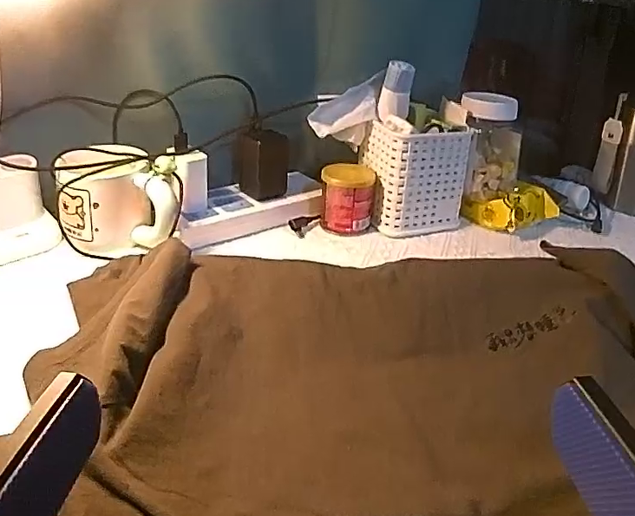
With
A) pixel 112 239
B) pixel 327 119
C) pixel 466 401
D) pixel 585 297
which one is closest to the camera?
pixel 466 401

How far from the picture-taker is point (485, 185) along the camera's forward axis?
0.586 metres

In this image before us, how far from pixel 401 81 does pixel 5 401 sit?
474 millimetres

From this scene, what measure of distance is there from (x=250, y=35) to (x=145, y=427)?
0.389 meters

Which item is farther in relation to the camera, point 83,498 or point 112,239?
point 112,239

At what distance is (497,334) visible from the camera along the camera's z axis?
0.407 meters

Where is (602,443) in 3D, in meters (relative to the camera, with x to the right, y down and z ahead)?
(0.052, 0.035, 0.084)

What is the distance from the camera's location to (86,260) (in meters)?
0.482

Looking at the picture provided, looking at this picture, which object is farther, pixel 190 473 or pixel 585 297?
pixel 585 297

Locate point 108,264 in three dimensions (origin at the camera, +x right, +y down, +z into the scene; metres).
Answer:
(-0.185, 0.007, 0.450)

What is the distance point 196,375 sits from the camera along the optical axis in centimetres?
34.3

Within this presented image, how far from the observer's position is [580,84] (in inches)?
29.94

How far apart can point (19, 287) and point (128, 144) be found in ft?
0.674

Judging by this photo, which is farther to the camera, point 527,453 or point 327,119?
point 327,119

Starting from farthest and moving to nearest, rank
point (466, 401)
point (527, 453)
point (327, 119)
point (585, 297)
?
1. point (327, 119)
2. point (585, 297)
3. point (466, 401)
4. point (527, 453)

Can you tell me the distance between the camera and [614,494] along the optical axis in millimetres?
77

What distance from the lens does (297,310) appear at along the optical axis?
408 millimetres

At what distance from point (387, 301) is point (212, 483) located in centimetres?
20.4

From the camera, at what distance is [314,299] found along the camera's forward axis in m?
0.418

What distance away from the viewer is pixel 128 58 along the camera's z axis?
0.494 metres

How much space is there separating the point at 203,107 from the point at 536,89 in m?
0.533

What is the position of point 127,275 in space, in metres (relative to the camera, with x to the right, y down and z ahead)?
(-0.160, 0.016, 0.431)

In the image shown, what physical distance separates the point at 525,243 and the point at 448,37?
0.818 feet
